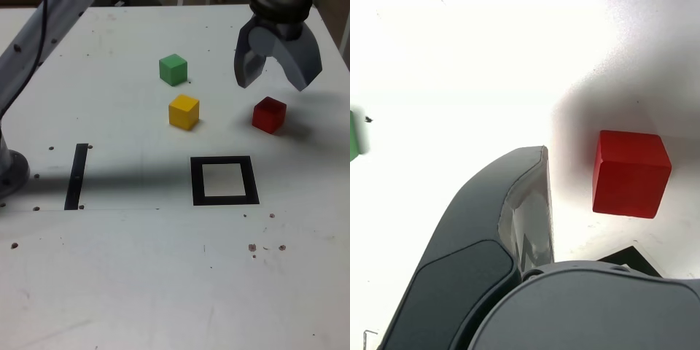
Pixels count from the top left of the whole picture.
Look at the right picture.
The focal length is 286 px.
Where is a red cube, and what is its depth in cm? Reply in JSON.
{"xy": [632, 174], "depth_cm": 16.4}
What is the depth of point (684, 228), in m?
0.233
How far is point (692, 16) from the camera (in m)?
0.149
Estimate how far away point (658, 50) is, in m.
0.161
